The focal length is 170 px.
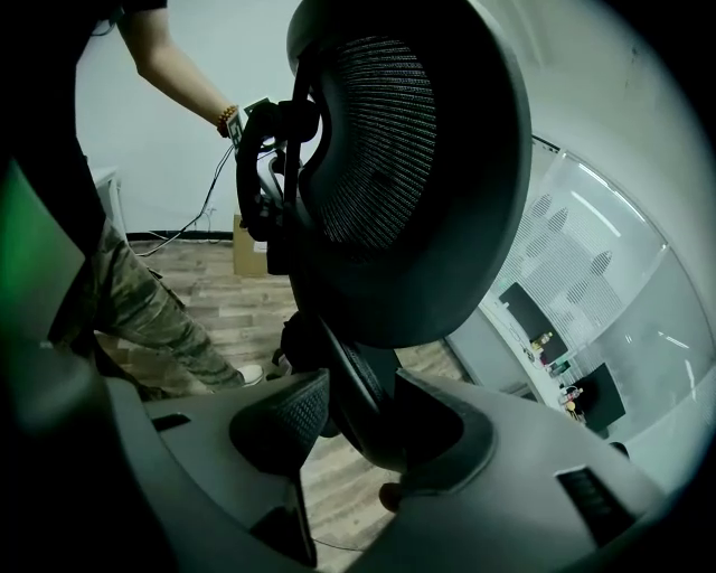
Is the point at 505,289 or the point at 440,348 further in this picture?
the point at 440,348

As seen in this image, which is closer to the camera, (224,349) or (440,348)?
(224,349)

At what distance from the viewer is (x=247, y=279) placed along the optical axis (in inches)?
50.65

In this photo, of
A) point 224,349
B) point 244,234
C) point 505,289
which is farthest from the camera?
point 505,289

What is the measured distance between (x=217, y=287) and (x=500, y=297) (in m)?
2.49

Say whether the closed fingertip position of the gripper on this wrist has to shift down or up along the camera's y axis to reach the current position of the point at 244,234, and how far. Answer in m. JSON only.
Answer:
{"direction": "up", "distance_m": 0.435}

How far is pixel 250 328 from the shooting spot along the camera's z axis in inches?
40.32

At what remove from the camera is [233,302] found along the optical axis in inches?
42.79

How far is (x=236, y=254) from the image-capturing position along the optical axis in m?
1.14

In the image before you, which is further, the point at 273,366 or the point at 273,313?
the point at 273,313

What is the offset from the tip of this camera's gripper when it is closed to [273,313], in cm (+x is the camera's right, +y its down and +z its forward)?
(-64.0, 14.9, 107.7)

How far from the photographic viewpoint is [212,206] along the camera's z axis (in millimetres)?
1161

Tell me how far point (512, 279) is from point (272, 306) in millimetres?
2154

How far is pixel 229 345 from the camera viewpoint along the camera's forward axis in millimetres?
887

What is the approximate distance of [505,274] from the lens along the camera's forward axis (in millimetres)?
1352

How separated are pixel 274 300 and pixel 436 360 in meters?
1.63

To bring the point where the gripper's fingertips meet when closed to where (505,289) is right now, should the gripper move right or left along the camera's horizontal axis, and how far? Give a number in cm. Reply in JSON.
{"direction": "right", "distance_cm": 140.8}

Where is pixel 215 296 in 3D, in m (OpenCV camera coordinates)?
(-1.086, 0.068, 1.048)

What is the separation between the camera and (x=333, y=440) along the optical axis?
0.77 meters

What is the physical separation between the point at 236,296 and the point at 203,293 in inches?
10.54

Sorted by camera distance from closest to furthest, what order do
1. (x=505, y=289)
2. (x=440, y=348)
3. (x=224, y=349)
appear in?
(x=224, y=349) → (x=505, y=289) → (x=440, y=348)

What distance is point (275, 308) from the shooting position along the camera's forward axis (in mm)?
1226

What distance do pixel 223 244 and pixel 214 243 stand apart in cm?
9.8

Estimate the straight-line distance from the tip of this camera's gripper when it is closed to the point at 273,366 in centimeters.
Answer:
107.6

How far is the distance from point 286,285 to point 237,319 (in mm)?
511

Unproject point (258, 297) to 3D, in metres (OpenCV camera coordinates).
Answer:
(-0.797, 0.080, 1.224)

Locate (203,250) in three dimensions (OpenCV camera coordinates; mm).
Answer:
(-1486, -350, 1248)
